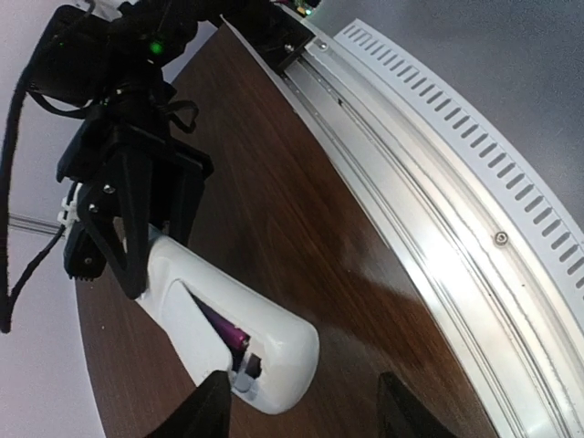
The camera is separated from the spot at (168, 350) by 371 mm.
The z-distance from the camera to the spot at (48, 122) is 486 mm.
A straight line from the spot at (48, 122) to the spot at (442, 253) would be 748 mm long.
In terms of distance to the camera, between the spot at (442, 253) and the spot at (263, 390) the larger belongs to the spot at (442, 253).
The distance between the camera and the spot at (322, 237) comes out to 274 mm.
Going straight from the spot at (496, 405) to the spot at (263, 390) covers 180 mm.
